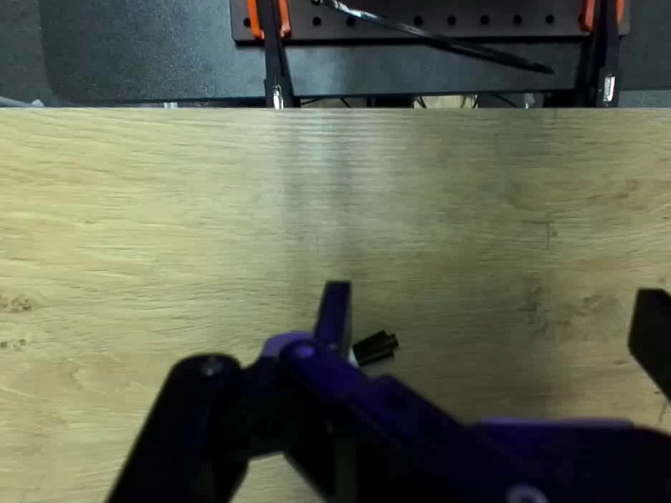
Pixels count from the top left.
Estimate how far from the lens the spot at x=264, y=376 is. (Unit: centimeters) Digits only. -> 11.6
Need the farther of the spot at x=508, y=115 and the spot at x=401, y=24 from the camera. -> spot at x=401, y=24
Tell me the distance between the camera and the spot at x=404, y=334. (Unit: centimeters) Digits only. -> 35.6
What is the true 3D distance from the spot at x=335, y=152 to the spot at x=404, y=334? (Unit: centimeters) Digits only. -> 13.1
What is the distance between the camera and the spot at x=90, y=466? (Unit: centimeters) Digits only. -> 35.9
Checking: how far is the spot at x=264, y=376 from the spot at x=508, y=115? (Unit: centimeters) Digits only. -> 28.2
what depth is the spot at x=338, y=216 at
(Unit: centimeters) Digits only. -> 34.9
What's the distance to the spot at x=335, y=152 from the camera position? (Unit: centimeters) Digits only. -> 34.6
